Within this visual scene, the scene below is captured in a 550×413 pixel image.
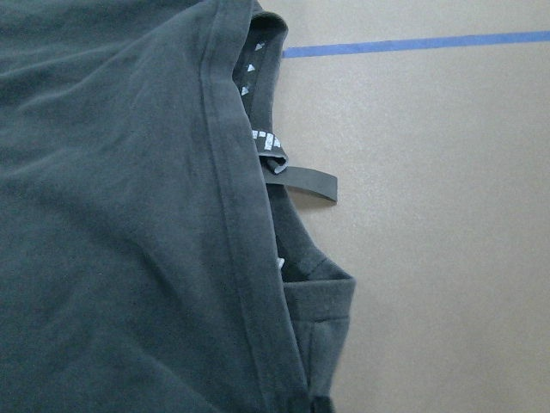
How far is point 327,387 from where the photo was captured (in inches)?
6.45

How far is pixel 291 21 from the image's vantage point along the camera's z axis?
287 mm

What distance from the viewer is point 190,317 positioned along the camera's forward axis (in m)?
0.172

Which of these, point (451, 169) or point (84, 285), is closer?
point (84, 285)

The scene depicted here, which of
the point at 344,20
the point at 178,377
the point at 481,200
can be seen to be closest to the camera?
the point at 178,377

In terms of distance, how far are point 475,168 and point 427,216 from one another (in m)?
0.044

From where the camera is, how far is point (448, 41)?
0.272 meters

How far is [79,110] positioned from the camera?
22.8 cm

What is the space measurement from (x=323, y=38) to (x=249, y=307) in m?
0.196

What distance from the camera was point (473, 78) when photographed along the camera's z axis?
25.4cm

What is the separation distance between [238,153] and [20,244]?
115 mm

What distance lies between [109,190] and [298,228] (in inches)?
3.75

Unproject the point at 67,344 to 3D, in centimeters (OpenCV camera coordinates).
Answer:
(-9.0, 6.0, 17.0)

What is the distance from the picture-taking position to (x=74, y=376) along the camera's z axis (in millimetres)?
165

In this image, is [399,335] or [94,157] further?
[94,157]

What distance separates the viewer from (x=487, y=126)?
0.234m

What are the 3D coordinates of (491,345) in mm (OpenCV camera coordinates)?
(94, 61, 172)

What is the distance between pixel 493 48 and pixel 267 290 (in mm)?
227

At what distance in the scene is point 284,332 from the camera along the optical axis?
168mm

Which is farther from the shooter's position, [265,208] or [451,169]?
[451,169]

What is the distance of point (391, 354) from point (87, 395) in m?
0.128

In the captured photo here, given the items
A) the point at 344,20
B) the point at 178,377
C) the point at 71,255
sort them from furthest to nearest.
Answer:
the point at 344,20 → the point at 71,255 → the point at 178,377

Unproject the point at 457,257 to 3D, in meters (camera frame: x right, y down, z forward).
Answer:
(0.088, 0.025, 0.193)
